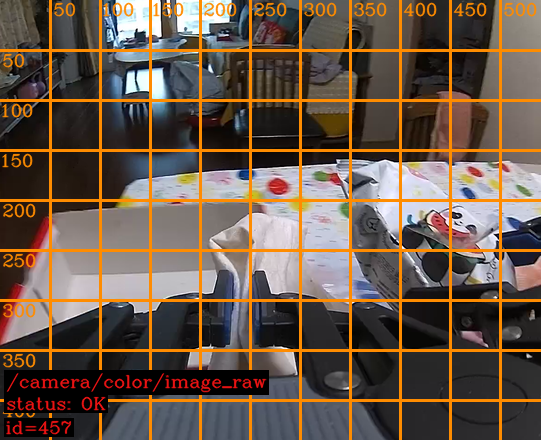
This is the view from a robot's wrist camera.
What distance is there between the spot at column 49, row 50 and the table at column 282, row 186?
4.21 m
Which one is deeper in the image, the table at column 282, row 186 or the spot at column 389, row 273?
the table at column 282, row 186
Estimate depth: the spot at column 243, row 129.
1.62 m
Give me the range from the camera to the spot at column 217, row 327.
0.10 m
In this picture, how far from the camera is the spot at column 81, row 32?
3.57 m
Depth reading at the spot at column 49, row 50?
3.23 m
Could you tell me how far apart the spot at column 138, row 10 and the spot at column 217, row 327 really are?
5.17 m
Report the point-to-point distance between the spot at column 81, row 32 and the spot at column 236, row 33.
2.07 m
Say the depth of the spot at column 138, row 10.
3.97 m
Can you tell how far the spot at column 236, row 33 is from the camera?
3.96 m
